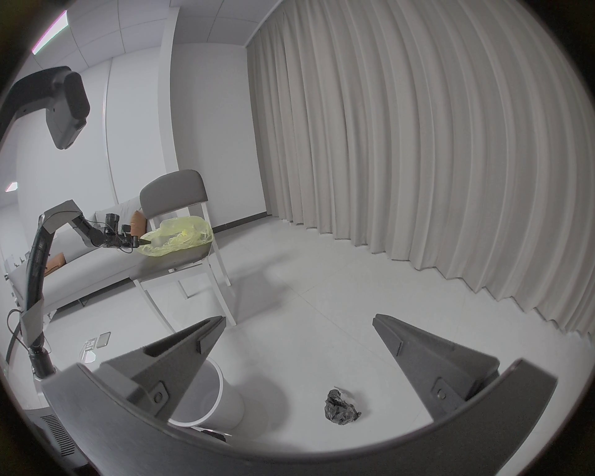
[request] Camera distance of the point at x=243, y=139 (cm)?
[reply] 202.2 centimetres
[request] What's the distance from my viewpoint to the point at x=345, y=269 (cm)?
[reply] 108.9 centimetres
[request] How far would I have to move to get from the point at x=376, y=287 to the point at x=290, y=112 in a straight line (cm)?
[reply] 182.4 centimetres
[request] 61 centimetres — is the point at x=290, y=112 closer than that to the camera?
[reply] nope
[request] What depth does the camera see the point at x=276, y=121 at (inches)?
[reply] 63.9 inches
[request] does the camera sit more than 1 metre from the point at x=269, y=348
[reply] nope
